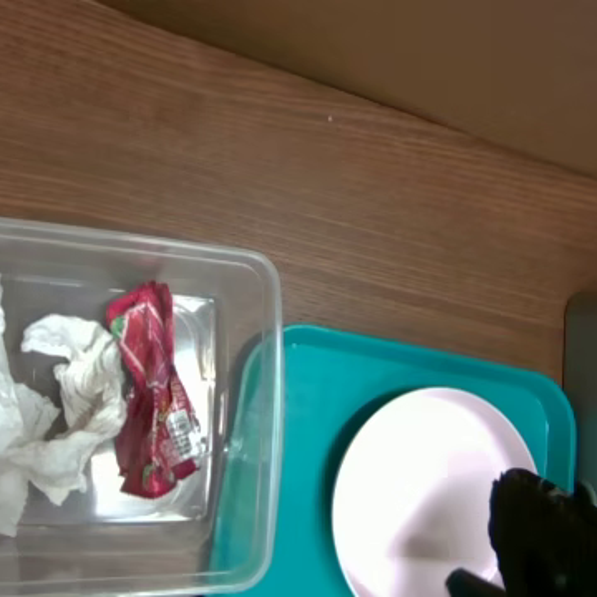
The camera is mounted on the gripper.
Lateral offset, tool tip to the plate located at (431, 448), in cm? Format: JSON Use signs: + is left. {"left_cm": -15.4}
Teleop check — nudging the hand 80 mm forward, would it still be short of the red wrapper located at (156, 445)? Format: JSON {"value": true}
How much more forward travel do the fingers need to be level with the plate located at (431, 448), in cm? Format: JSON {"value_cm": 26.3}
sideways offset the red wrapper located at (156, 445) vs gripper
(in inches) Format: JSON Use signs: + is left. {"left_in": 2.0}
